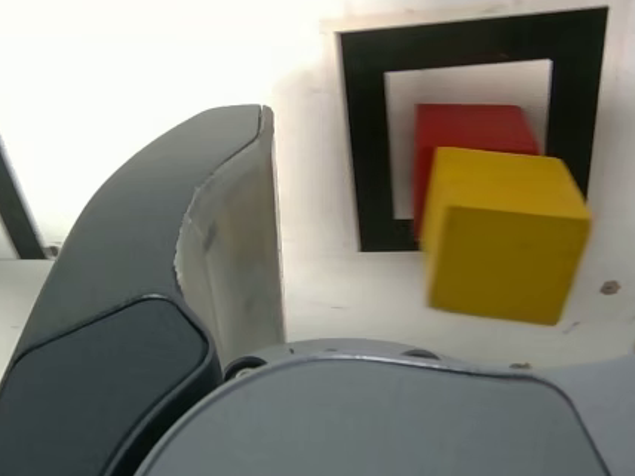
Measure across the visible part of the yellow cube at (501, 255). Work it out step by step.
Real size: about 5.2 cm
Edges: (494, 316), (515, 154)
Apparent size = sqrt((515 - 494)^2 + (316 - 154)^2) = 163 px
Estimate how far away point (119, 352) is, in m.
0.068
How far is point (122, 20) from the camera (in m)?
0.242
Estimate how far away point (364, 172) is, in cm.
25.5
